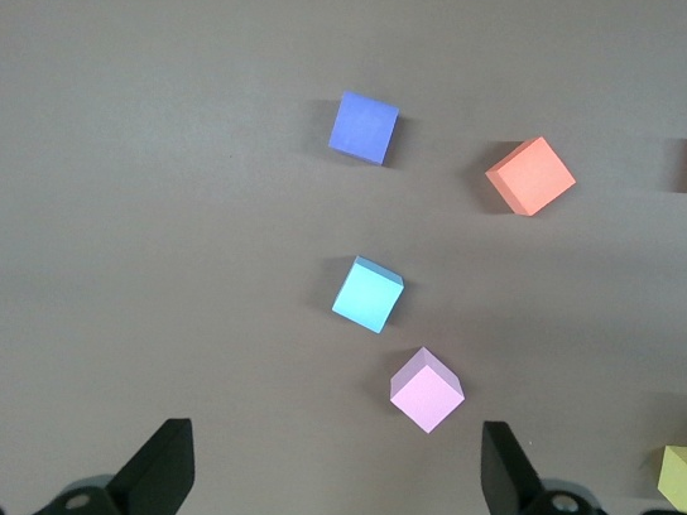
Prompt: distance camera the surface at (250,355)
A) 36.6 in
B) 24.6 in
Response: B

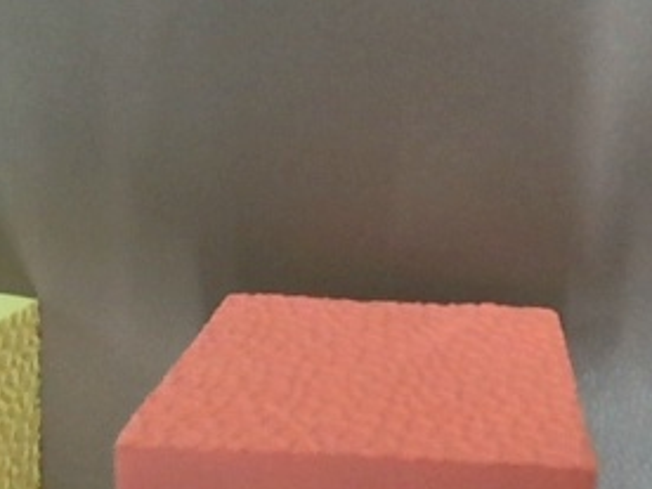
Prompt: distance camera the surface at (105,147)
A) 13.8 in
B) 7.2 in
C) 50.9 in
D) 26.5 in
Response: B

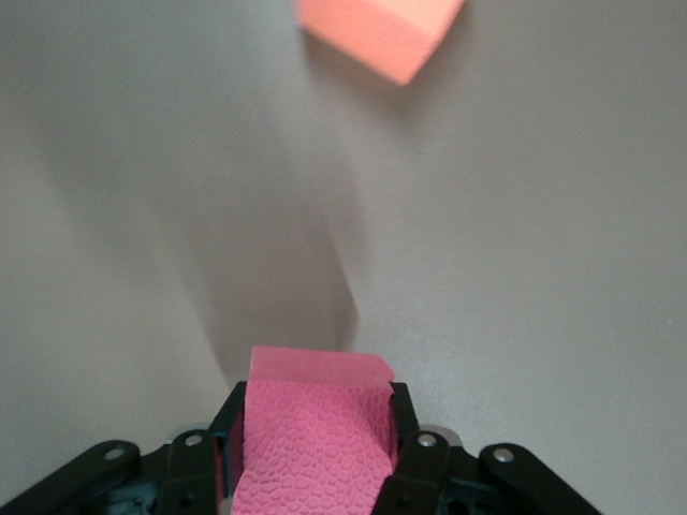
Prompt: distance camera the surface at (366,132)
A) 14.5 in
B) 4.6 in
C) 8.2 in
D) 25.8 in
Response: C

